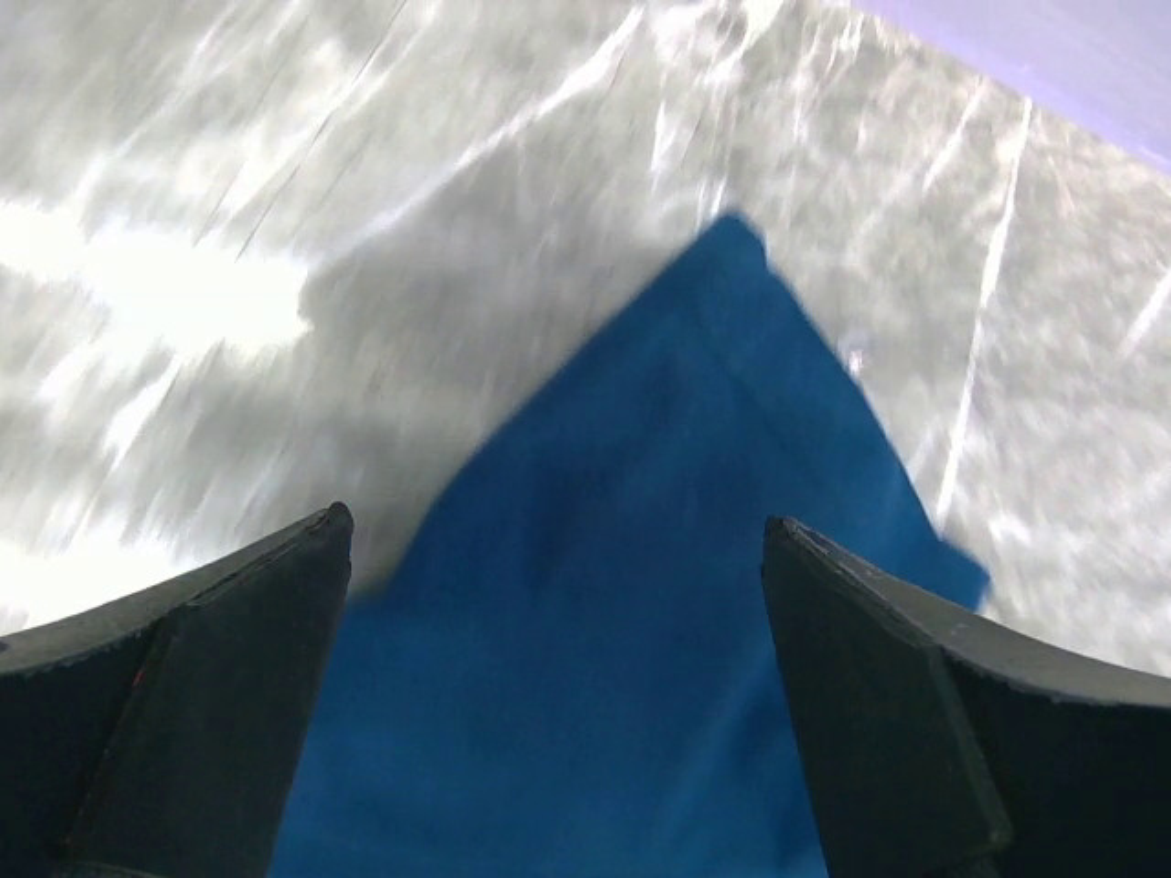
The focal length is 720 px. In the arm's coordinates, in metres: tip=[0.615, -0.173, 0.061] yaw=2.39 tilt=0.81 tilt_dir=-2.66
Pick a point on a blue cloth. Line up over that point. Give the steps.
Blue cloth: pixel (555, 703)
Where the gripper would land: (509, 490)
Gap right in the image ≈ 0.013 m
Gap up in the image ≈ -0.063 m
Image right, in the arm's axes = (cos(yaw), sin(yaw)) = (cos(2.39), sin(2.39)) = (-0.731, 0.683)
Image up, in the arm's axes = (-sin(yaw), cos(yaw)) = (-0.683, -0.731)
Move = gap right × image right + gap up × image up = 0.013 × (-0.731, 0.683) + (-0.063) × (-0.683, -0.731) = (0.034, 0.055) m
Goal = tip + move = (0.615, -0.173) + (0.034, 0.055) = (0.649, -0.118) m
Distance to move = √(0.034² + 0.055²) = 0.065 m
Lined up already (within 0.02 m)? 0.065 ≥ 0.02, so no
